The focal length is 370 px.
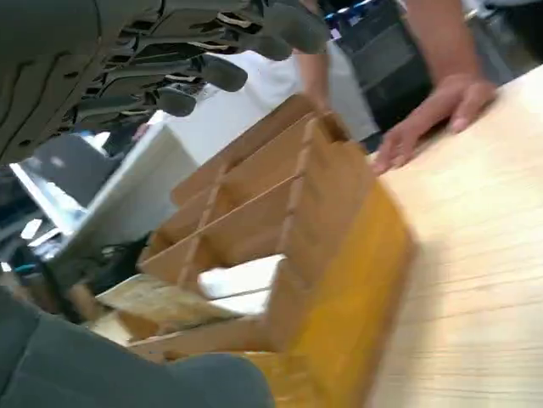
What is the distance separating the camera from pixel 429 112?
44.2cm

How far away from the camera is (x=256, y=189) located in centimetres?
29.1

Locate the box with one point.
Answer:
(319, 220)

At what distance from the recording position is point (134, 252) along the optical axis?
33.37 inches

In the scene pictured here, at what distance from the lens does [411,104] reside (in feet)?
3.720

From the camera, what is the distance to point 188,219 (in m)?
0.327

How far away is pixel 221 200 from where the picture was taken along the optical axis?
0.294 metres
